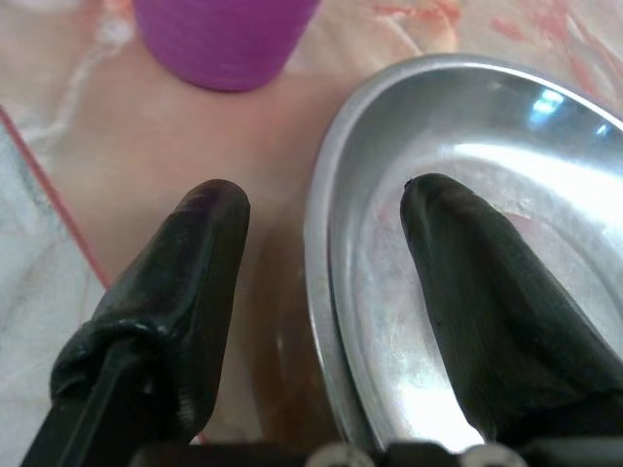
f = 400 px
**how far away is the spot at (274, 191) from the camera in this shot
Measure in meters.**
Depth: 0.122 meters.

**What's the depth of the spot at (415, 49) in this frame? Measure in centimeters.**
Maybe 19.3 centimeters.

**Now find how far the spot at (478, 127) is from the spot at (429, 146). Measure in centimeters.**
Around 2.6 centimeters, point to point.

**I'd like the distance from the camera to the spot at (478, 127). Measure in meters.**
Looks like 0.163 meters.

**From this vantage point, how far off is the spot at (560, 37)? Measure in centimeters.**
27.7 centimeters or so.

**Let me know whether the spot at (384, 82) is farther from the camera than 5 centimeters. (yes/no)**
yes

